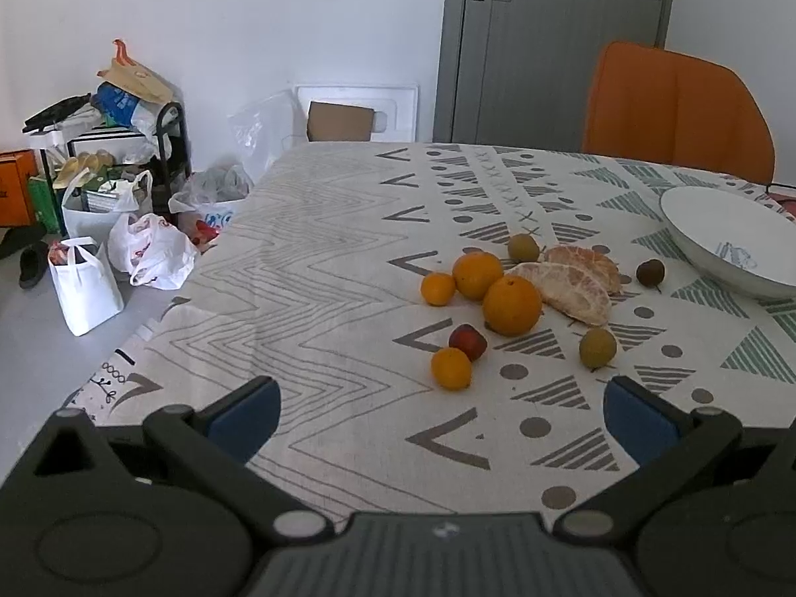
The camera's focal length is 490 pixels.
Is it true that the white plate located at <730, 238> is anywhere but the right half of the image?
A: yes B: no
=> B
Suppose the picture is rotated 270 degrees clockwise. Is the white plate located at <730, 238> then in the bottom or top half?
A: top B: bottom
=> A
